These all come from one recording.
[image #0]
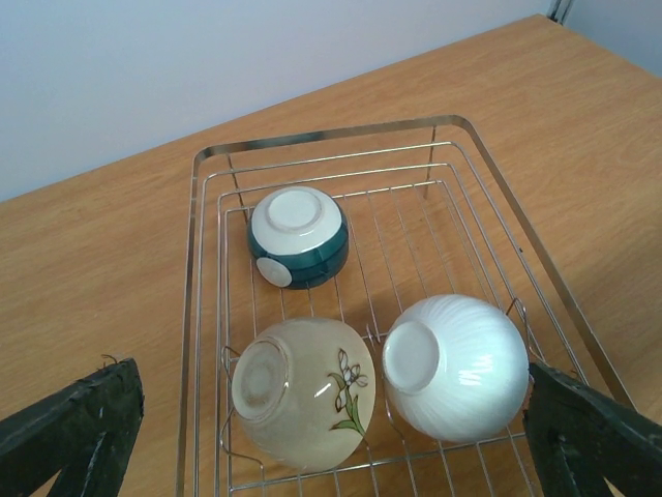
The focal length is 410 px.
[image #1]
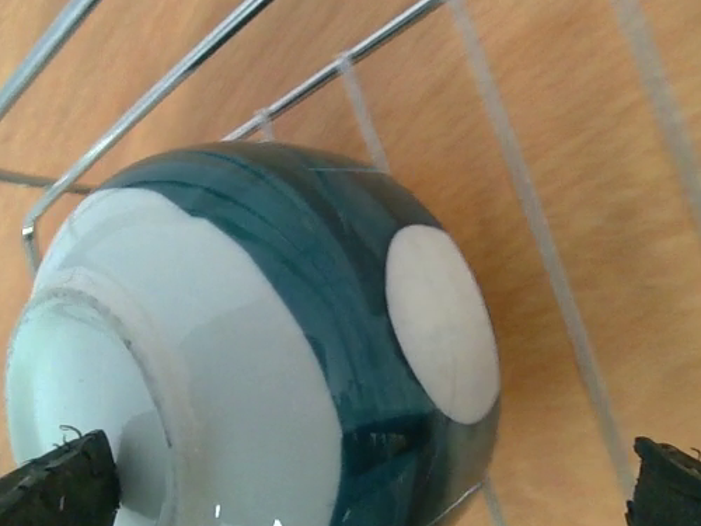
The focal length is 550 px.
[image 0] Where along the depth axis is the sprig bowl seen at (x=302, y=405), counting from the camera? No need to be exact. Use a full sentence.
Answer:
The z-distance from the camera to the sprig bowl seen at (x=302, y=405) is 27 centimetres.
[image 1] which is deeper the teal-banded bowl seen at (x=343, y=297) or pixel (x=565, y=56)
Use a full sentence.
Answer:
Between the teal-banded bowl seen at (x=343, y=297) and pixel (x=565, y=56), the more distant from the lens is pixel (x=565, y=56).
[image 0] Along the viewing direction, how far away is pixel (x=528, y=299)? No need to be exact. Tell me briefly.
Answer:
Pixel (x=528, y=299) is at a depth of 44 centimetres.
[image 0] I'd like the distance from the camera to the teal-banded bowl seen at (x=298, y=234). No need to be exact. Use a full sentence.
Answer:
The range from the camera to the teal-banded bowl seen at (x=298, y=234) is 40 centimetres.
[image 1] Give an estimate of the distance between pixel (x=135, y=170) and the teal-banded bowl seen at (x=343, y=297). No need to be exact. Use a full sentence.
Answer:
The vector from pixel (x=135, y=170) to the teal-banded bowl seen at (x=343, y=297) has a length of 5 centimetres.
